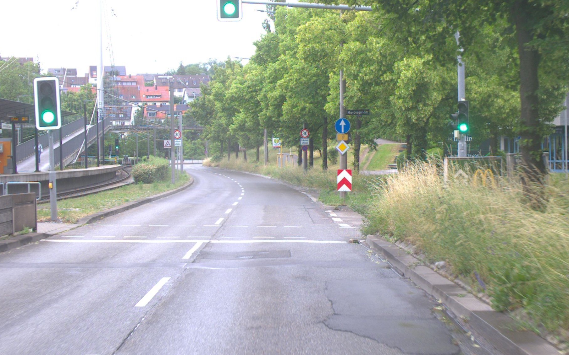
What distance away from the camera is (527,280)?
32.0 ft

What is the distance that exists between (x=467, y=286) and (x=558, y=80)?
5.97m

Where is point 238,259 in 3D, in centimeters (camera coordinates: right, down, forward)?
(-80, 142, 1872)

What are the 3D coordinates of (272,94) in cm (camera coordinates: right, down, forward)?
(-77, -526, 6874)

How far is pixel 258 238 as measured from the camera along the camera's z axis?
23.6 metres

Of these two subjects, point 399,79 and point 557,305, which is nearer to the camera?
point 557,305

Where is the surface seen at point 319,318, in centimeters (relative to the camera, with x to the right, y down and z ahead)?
(37, 145, 1117)

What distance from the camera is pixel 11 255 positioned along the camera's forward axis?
1867cm

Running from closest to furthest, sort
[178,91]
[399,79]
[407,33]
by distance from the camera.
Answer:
1. [407,33]
2. [399,79]
3. [178,91]

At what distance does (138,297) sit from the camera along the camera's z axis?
12.9 metres

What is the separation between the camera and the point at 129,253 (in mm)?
19744

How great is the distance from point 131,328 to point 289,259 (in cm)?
797

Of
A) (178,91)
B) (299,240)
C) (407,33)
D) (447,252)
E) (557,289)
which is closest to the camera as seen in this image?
(557,289)

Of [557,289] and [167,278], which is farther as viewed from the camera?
[167,278]

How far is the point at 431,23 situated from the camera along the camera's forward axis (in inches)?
675

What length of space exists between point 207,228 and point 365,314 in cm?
1602

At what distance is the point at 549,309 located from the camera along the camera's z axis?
8.71 m

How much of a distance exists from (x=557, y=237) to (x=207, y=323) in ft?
12.5

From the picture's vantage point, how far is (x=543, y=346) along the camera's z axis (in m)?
8.53

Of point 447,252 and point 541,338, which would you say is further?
point 447,252

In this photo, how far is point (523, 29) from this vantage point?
14.6 metres

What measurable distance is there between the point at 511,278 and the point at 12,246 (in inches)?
463

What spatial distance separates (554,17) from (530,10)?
0.33 meters
